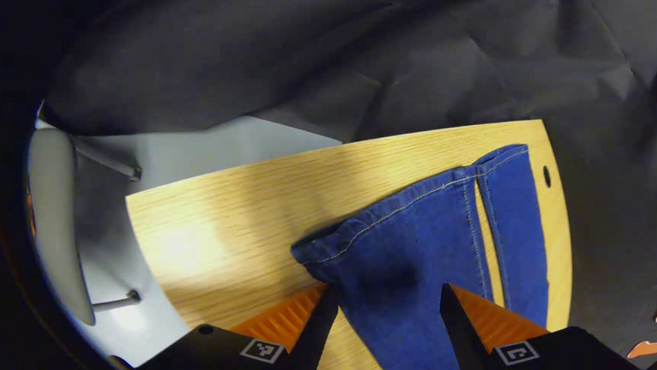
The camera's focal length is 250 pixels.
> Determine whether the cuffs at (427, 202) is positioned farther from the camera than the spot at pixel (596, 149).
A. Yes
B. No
B
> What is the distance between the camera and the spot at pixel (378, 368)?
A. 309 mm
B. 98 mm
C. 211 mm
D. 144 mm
D
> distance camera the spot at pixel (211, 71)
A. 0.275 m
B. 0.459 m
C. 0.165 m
B
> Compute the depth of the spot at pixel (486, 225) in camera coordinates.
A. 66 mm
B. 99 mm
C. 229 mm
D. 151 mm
C
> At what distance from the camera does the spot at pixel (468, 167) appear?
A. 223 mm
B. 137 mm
A
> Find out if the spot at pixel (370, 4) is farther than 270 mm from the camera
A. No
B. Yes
B
